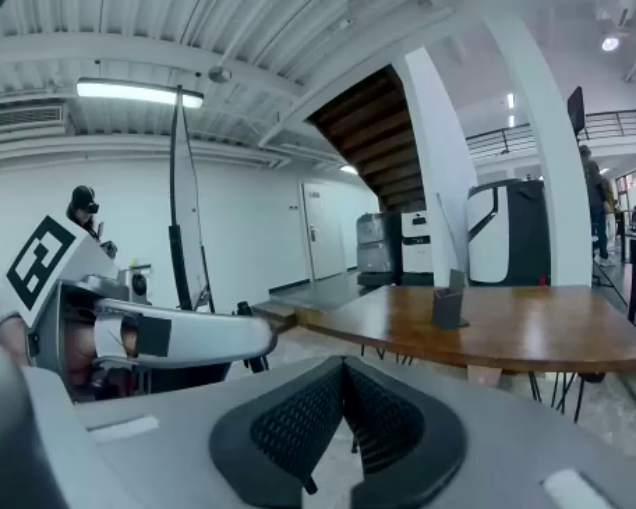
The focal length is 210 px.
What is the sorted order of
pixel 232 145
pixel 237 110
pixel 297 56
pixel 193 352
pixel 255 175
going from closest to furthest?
pixel 193 352 → pixel 297 56 → pixel 237 110 → pixel 232 145 → pixel 255 175

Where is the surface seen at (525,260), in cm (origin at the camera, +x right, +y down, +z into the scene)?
(148.7, 5.2, 110.3)

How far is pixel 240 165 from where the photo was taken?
3355 millimetres

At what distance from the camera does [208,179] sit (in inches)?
119.91

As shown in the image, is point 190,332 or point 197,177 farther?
point 197,177

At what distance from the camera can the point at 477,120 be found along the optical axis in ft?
14.39

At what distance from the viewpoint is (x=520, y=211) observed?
1.10m

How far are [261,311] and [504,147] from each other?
7154 mm

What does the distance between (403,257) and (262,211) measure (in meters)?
2.45

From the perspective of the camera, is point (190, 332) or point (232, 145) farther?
point (232, 145)

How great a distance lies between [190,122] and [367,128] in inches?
93.26

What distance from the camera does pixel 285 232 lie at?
382.8cm

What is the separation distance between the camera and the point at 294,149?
3.09m

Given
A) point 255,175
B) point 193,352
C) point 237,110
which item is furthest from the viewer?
point 255,175

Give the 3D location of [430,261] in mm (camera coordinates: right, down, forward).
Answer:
(1224, 82, 2104)

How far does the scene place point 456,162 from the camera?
6.614ft

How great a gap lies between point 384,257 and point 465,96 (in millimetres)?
5491

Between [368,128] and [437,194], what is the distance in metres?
1.58

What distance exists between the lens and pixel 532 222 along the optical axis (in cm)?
104.8

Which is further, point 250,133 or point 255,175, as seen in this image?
point 255,175

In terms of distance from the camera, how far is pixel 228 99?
2.09 meters

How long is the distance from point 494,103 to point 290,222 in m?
6.37

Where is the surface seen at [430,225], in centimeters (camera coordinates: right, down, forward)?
(86.6, -22.7, 147.9)
